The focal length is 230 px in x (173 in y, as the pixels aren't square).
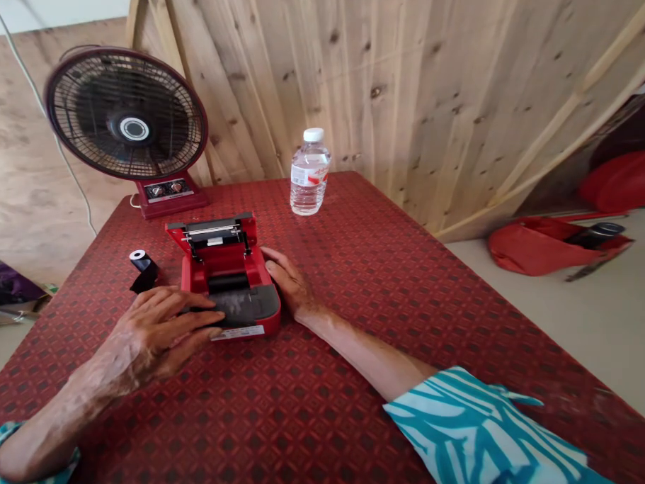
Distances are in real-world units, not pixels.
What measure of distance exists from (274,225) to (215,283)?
0.23 m

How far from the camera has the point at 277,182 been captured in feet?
2.17

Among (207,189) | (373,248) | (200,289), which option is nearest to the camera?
(200,289)

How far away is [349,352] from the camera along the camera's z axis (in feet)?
0.98

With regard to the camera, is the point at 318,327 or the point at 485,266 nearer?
the point at 318,327

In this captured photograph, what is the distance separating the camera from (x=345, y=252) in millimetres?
473

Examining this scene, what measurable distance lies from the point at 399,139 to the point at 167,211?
0.83m

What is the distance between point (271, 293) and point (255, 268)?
6.8cm

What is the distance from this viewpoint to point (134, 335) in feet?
0.50

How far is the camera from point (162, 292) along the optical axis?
0.649 feet

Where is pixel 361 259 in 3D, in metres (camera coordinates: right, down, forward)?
(0.061, 0.041, 0.466)

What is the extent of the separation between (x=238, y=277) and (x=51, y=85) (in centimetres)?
51.9

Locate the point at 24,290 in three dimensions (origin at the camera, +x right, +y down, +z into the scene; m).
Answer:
(-1.530, 0.363, 0.746)

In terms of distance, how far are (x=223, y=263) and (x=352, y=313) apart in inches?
8.42

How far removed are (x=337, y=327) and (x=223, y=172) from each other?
0.69 m

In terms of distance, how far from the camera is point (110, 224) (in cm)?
43.9

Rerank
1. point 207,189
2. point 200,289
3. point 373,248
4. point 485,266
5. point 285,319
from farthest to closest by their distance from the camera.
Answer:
point 485,266
point 207,189
point 373,248
point 285,319
point 200,289

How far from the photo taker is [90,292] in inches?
11.78

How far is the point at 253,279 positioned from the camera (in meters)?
0.31

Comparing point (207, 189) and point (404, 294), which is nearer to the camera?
point (404, 294)

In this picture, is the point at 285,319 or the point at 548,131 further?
the point at 548,131

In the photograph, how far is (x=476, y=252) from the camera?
1.68 m

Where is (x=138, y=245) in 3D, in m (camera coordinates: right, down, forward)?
(-0.397, 0.013, 0.403)
